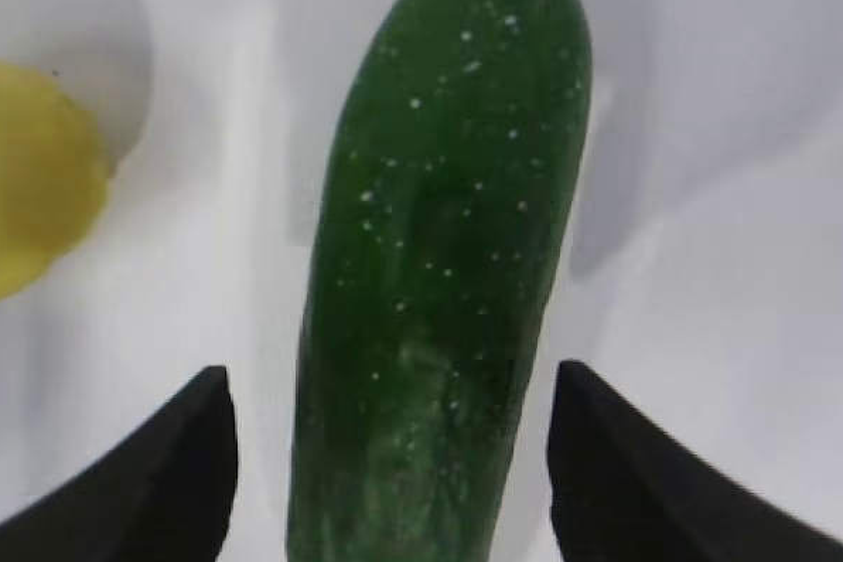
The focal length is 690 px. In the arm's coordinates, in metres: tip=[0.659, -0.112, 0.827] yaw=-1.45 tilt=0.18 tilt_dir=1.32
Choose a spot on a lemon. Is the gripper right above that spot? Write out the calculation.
Lemon: pixel (2, 184)
Going straight down, the gripper lands at: (388, 412)
Gap right in the picture: about -0.066 m
Gap up in the picture: about 0.037 m
Picture right, in the arm's axes = (cos(yaw), sin(yaw)) = (cos(-1.45), sin(-1.45)) = (0.121, -0.993)
Picture up, in the arm's axes = (-sin(yaw), cos(yaw)) = (0.993, 0.121)
Move = gap right * picture right + gap up * picture up = -0.066 * (0.121, -0.993) + 0.037 * (0.993, 0.121) = (0.029, 0.070) m
Target = tip + move = (0.659, -0.112) + (0.029, 0.070) = (0.688, -0.042) m
Length of the move = sqrt(0.029^2 + 0.070^2) = 0.076 m
Lined up (within 0.02 m)? 0.076 >= 0.02, so no
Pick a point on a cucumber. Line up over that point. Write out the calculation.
Cucumber: pixel (434, 306)
Going straight down, the gripper lands at: (388, 412)
Gap right in the picture: about 0.007 m
Gap up in the picture: about 0.020 m
Picture right, in the arm's axes = (cos(yaw), sin(yaw)) = (cos(-1.45), sin(-1.45)) = (0.121, -0.993)
Picture up, in the arm's axes = (-sin(yaw), cos(yaw)) = (0.993, 0.121)
Move = gap right * picture right + gap up * picture up = 0.007 * (0.121, -0.993) + 0.020 * (0.993, 0.121) = (0.021, -0.005) m
Target = tip + move = (0.659, -0.112) + (0.021, -0.005) = (0.680, -0.117) m
Length of the move = sqrt(0.021^2 + (-0.005)^2) = 0.022 m
Already lined up (within 0.02 m)? 0.022 >= 0.02, so no
